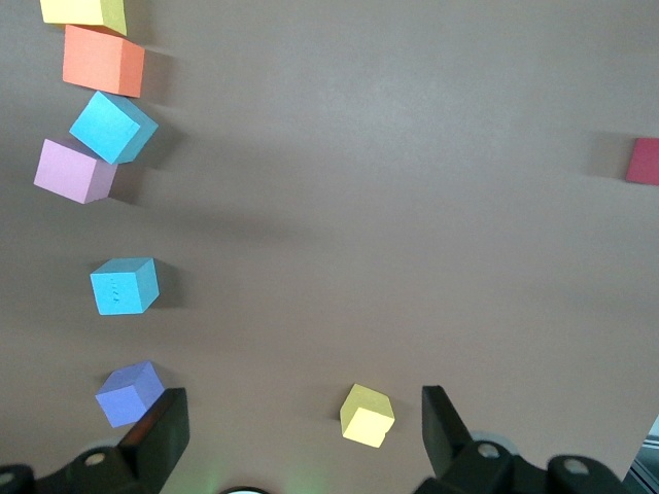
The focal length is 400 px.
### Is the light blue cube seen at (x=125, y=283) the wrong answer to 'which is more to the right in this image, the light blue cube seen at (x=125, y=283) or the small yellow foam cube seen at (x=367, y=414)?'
Yes

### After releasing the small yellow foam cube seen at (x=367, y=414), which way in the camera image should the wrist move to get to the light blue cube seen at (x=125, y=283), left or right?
Left

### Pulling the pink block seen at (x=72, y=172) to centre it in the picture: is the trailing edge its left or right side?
Left

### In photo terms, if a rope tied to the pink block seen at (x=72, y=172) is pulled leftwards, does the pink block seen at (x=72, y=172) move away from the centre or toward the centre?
Away from the centre

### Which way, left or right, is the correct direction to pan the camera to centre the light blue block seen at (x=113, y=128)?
Left

